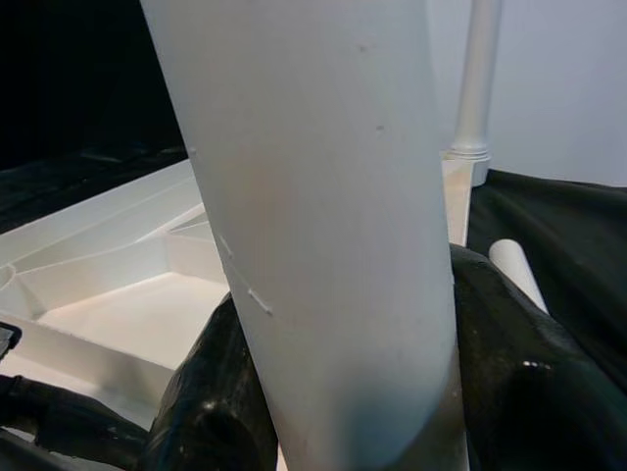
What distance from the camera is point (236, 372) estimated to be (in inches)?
2.38

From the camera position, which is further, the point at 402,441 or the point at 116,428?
the point at 116,428

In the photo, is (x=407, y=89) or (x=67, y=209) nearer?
(x=407, y=89)

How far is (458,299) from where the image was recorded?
0.066 meters

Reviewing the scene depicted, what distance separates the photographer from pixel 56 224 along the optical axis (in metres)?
0.340

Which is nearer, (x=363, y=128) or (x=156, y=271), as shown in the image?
(x=363, y=128)

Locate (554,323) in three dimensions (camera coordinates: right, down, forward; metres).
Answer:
(0.037, 0.014, 0.060)

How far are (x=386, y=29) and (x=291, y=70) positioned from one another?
0.014 m

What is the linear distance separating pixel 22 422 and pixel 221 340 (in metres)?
0.151

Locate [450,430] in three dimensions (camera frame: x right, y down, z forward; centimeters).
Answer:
(2.3, 3.3, 6.6)

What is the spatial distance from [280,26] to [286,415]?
0.057m

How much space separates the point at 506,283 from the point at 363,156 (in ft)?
0.113

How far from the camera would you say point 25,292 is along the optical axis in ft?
0.981

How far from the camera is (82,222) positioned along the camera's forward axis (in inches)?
14.19

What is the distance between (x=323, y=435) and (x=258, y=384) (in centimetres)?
1.3

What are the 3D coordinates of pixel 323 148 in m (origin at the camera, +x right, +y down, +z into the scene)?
(0.001, -0.011, 0.053)

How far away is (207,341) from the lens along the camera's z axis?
6.5 cm

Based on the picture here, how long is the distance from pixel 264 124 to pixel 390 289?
29 millimetres

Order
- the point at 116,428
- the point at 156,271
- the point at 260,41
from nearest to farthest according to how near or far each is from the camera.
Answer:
the point at 260,41, the point at 116,428, the point at 156,271

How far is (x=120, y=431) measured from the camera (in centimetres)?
16.9

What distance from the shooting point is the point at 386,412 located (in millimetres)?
61

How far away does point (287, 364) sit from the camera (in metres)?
0.060

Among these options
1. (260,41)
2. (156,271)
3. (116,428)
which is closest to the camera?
(260,41)
